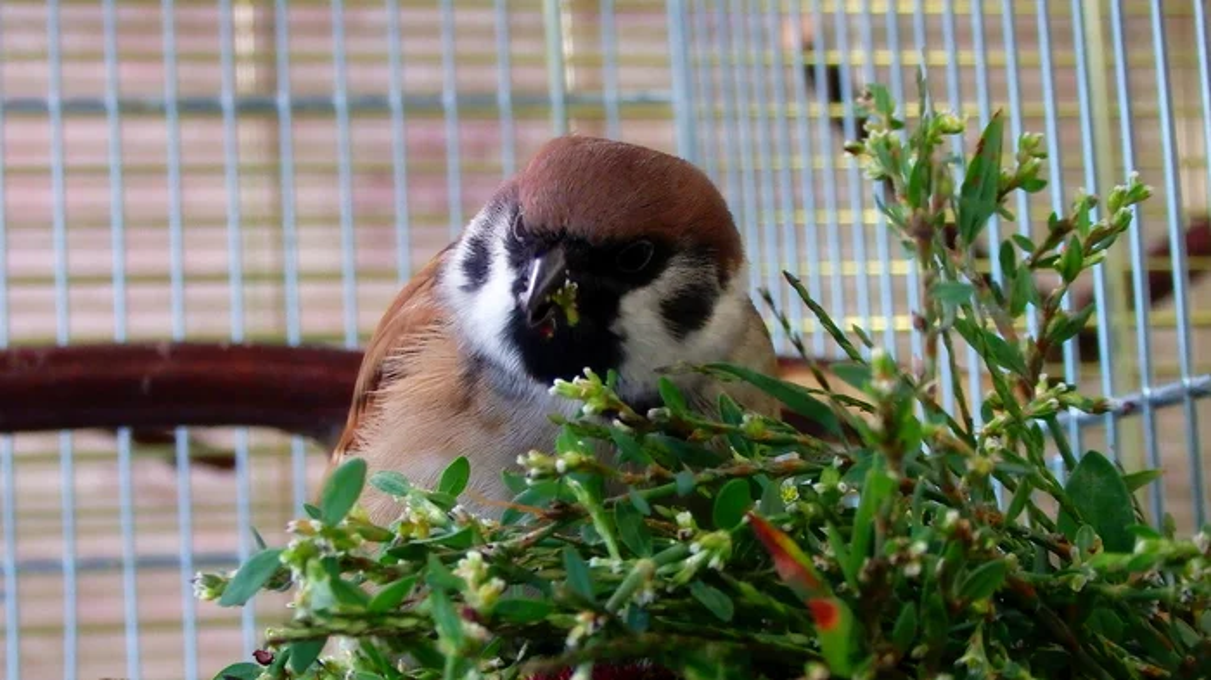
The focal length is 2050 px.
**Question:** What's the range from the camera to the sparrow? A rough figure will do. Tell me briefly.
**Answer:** About 21 cm from the camera.

